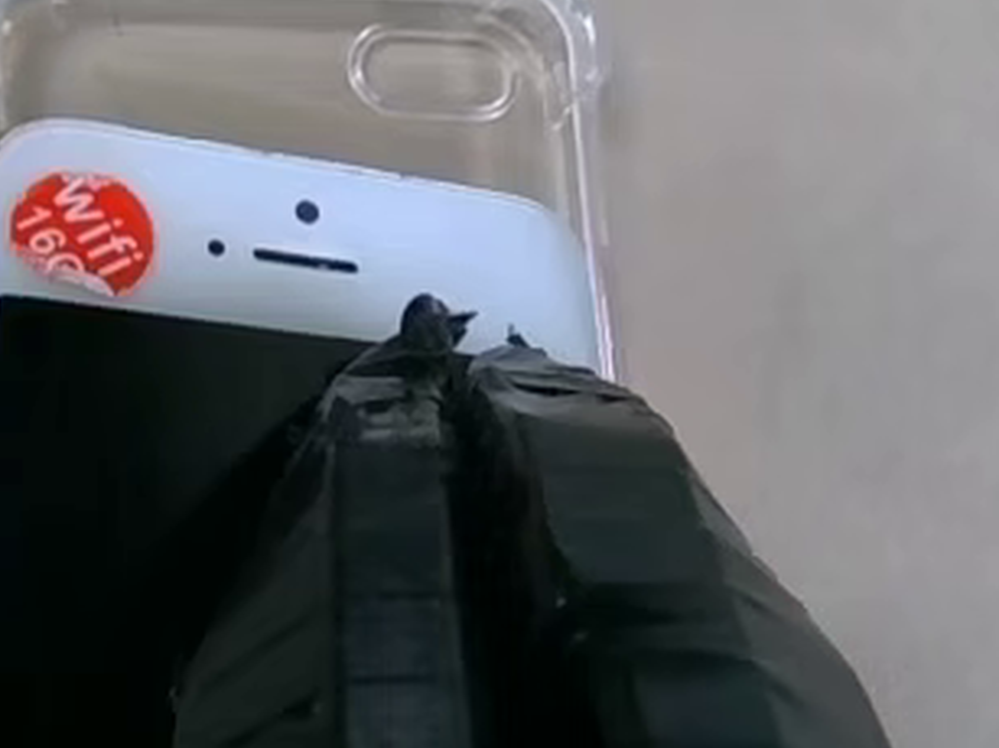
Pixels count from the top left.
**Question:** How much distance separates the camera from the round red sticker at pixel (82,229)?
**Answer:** 9.8 cm.

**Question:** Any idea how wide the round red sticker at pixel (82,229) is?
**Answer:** 1.1 cm.

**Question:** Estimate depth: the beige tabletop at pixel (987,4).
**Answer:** 12.9 cm.

